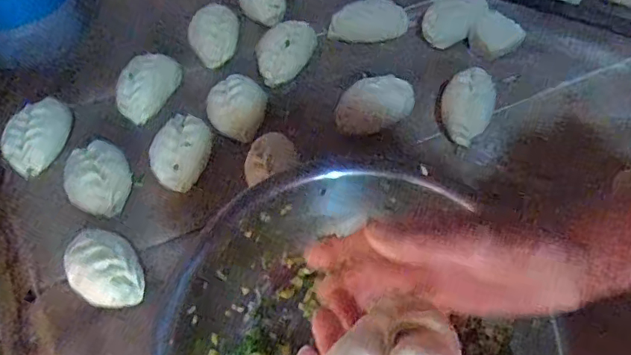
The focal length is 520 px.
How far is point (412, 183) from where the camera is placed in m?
0.497

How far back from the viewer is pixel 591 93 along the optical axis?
0.698 metres

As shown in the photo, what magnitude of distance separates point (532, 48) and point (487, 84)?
11.3 cm

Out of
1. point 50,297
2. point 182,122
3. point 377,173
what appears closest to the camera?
point 377,173

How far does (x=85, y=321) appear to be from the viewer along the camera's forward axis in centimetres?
53.5

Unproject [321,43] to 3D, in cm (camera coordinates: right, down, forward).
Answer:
(0.8, -18.9, 73.1)

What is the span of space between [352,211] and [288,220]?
0.067m

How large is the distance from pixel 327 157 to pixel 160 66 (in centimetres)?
26.2

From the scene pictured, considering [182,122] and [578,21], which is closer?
[182,122]

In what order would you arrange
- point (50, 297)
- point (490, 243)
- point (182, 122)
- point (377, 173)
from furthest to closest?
point (182, 122), point (50, 297), point (377, 173), point (490, 243)

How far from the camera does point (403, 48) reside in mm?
740

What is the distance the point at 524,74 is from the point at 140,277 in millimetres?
552

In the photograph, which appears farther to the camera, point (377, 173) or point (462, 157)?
point (462, 157)

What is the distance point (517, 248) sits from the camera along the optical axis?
0.827 ft

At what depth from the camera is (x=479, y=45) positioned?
72.7 centimetres

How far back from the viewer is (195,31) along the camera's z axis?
2.384ft

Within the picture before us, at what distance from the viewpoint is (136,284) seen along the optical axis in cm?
52.2

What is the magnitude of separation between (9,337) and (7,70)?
1.158 ft

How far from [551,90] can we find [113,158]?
22.43 inches

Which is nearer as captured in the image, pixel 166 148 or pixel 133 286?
pixel 133 286

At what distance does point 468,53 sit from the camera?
2.398 feet

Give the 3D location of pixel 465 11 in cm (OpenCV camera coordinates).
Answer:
(21.1, -23.3, 72.7)

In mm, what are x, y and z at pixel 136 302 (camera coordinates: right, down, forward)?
(-184, 128, 532)
